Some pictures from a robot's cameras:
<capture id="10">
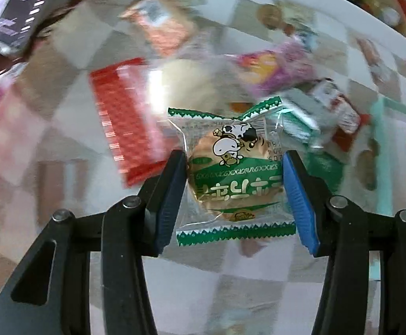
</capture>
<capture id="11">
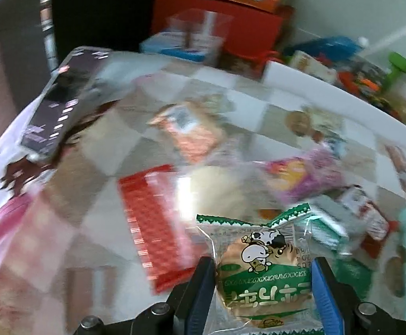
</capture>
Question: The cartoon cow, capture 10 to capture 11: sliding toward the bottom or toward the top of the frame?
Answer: Toward the bottom

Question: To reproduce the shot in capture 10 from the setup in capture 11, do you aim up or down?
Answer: Down

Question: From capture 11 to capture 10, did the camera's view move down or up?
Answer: Down

